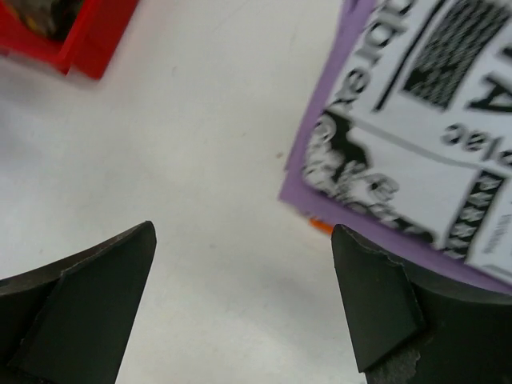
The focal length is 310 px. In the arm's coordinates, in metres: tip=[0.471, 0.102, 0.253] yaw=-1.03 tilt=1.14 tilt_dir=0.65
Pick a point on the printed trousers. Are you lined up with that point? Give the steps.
Printed trousers: at (425, 120)
Spot straight below the gripper: (296, 256)
Gap right in the image: about 0.117 m
Gap up in the image: about 0.096 m
Image right, in the arm's axes = (cos(yaw), sin(yaw)) = (cos(-1.03), sin(-1.03)) = (0.515, -0.857)
Image up, in the arm's axes = (-sin(yaw), cos(yaw)) = (0.857, 0.515)
Move = gap right * image right + gap up * image up = 0.117 * (0.515, -0.857) + 0.096 * (0.857, 0.515) = (0.143, -0.051) m
New position = tip + move = (0.471, 0.102) + (0.143, -0.051) = (0.614, 0.051) m
Length of the move = sqrt(0.143^2 + (-0.051)^2) = 0.152 m
Lined up (within 0.02 m)? 0.152 >= 0.02, so no
